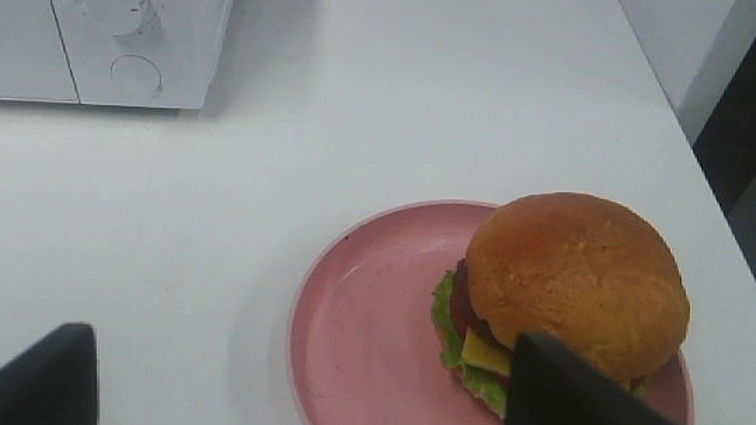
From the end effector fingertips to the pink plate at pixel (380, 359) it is 27 centimeters.
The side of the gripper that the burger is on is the right.
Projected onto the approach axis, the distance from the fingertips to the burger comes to 17 centimeters.
